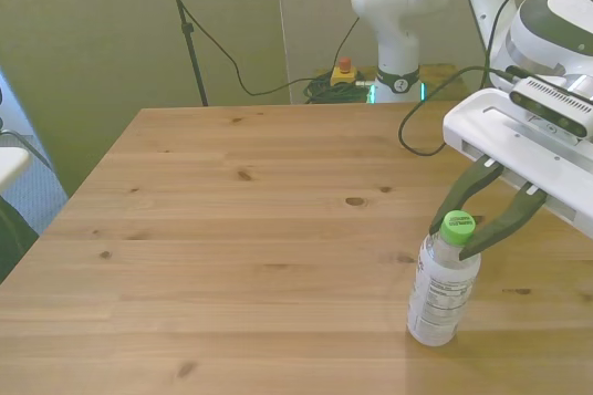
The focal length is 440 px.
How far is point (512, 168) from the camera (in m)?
0.43
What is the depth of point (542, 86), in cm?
46.0
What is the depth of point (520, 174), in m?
0.42
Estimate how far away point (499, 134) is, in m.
0.46
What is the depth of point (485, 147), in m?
0.45
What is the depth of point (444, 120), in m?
0.49
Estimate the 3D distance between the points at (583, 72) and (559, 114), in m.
0.06
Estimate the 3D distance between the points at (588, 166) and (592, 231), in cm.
6.1
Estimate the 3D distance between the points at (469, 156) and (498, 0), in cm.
28.7
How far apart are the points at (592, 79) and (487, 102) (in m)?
0.10
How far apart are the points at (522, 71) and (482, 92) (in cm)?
6.8
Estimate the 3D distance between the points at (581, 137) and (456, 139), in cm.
12.1
